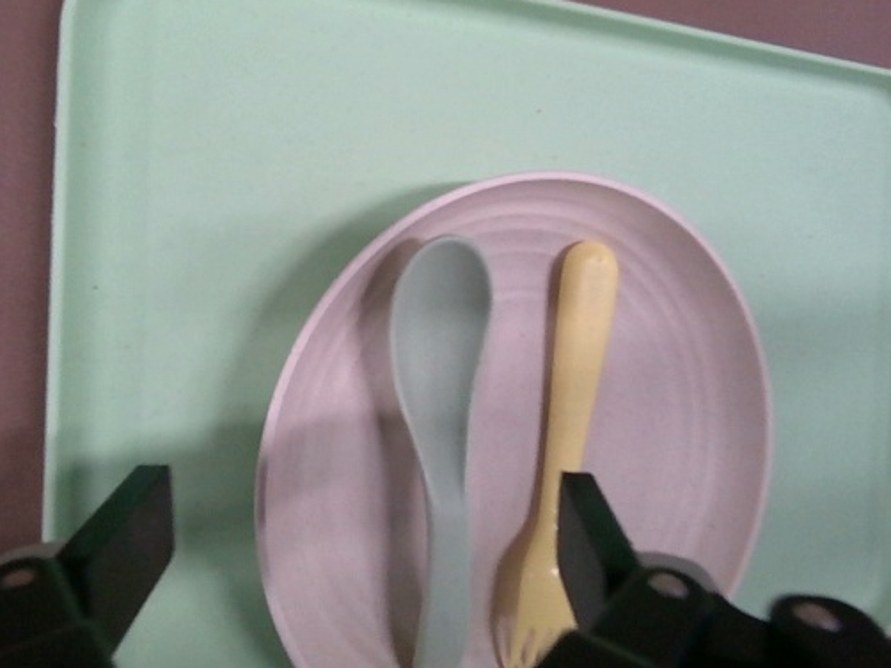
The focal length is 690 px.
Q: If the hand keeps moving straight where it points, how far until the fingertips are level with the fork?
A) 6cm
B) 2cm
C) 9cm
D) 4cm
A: A
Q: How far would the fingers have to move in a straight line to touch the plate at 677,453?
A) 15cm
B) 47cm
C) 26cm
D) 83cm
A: A
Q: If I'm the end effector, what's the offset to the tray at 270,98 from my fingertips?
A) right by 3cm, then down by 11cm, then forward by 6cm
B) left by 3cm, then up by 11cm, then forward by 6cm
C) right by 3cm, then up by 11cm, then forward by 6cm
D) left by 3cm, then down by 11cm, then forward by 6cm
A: B
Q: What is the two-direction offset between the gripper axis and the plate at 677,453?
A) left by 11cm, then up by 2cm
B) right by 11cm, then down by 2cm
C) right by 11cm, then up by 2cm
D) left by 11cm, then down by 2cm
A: B
